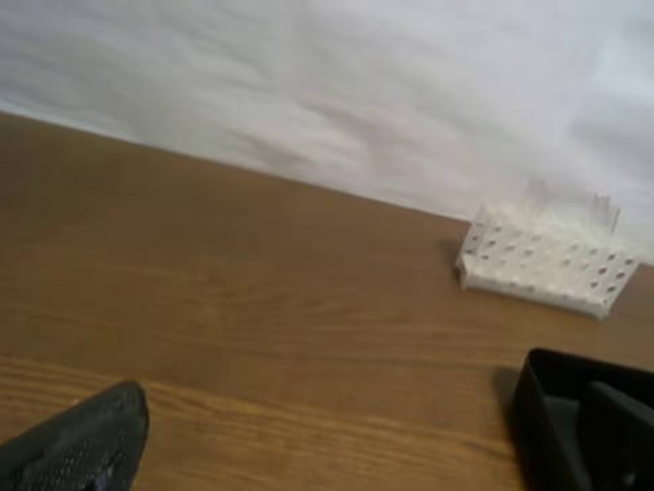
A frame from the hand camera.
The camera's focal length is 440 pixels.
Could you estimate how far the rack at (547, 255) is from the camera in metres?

Seen from the camera, the rack at (547, 255) lies at a depth of 0.47 metres.

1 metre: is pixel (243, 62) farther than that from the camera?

nope

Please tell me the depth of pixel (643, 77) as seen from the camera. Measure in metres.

Measured from the camera, pixel (643, 77) is 0.53 metres away.

